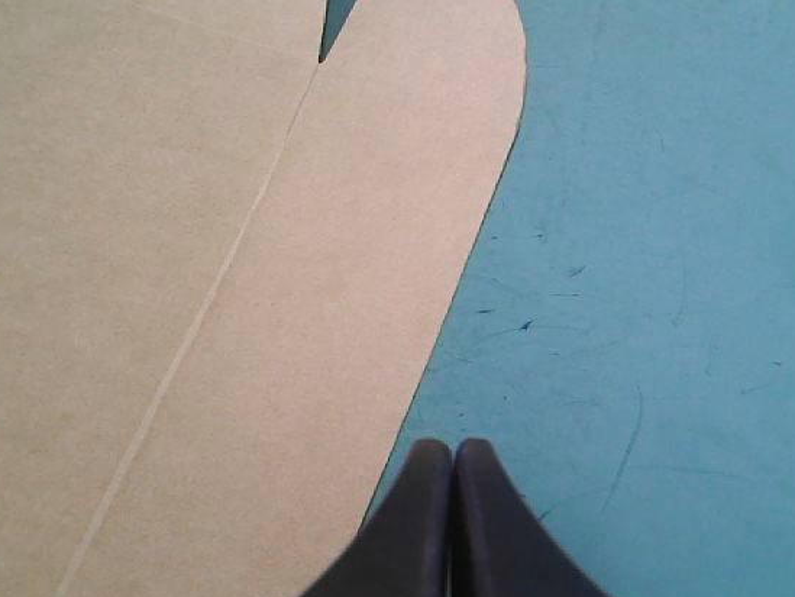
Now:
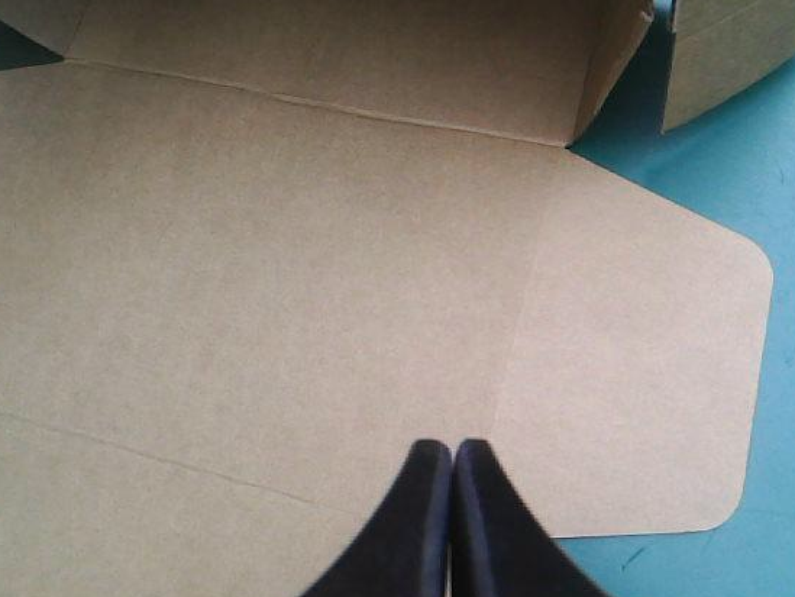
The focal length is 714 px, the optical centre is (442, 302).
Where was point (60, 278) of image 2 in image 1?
out of view
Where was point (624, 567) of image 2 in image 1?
hidden
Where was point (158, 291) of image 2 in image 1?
[34, 291]
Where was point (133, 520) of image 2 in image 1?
[21, 532]
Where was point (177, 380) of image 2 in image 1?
[60, 382]
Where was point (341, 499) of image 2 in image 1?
[241, 491]
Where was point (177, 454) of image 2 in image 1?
[64, 459]
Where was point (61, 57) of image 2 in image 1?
out of view
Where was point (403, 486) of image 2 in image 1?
on the gripper
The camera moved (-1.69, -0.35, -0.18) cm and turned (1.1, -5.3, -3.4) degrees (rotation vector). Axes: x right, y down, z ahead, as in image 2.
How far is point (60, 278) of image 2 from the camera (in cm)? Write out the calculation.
Match in image 1: out of view, so can't triangulate
Estimated depth ≈ 34.7 cm
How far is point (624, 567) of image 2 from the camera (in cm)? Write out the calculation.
Match in image 1: hidden, so can't triangulate
Estimated depth ≈ 27.9 cm
